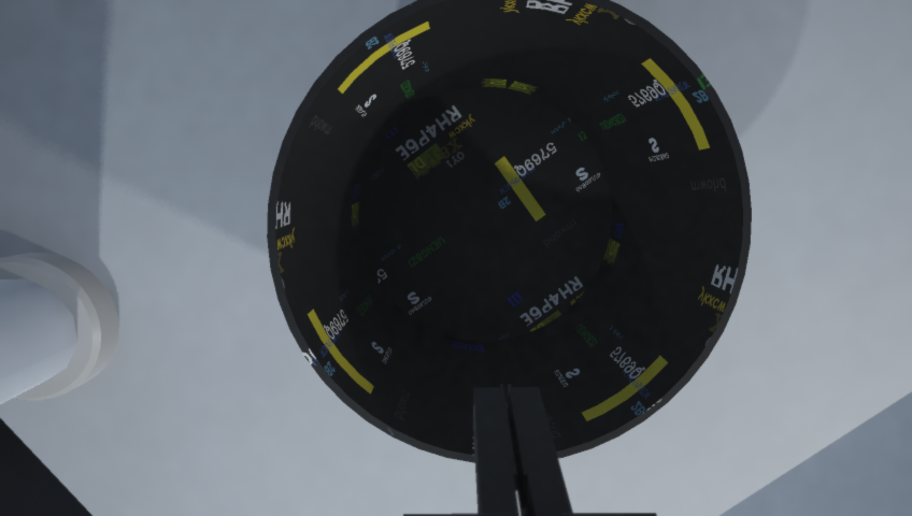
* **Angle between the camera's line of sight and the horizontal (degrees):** 81
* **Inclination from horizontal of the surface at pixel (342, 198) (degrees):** 83
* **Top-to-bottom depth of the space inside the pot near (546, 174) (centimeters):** 11.4
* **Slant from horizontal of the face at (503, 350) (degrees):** 83
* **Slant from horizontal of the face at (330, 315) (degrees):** 84
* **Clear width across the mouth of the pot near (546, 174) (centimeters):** 18.5
